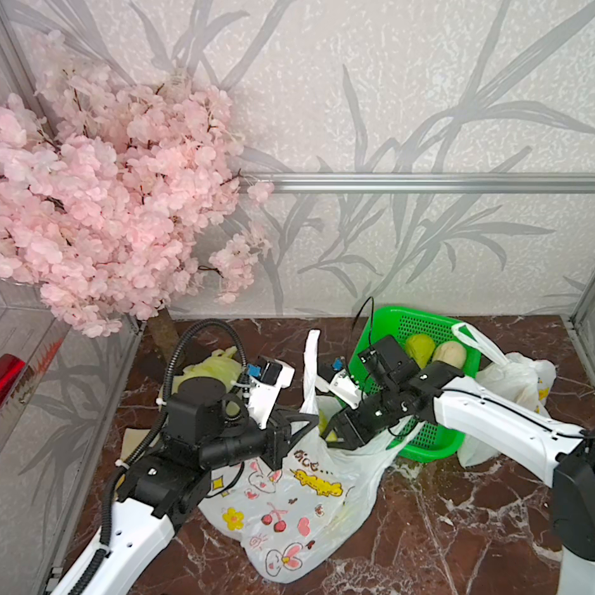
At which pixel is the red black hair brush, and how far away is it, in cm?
(9, 377), 66.5 cm
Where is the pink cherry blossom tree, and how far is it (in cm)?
(105, 195), 64.6 cm
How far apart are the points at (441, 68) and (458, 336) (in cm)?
48.1
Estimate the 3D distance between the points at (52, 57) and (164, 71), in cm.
18.5
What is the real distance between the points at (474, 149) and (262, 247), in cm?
46.9
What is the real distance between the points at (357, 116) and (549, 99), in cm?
35.8
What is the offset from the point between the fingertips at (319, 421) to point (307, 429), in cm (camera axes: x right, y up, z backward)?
-1.7, -1.0, 1.3
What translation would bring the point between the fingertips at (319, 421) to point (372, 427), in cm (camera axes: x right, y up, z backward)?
8.4, -1.6, -5.0
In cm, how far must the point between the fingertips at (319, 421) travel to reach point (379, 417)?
10.0
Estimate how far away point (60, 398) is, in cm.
95.8
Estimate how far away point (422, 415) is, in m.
0.65
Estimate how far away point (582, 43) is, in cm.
79.6
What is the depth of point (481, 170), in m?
0.97
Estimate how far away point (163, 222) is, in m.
0.76
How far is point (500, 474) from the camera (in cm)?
95.6
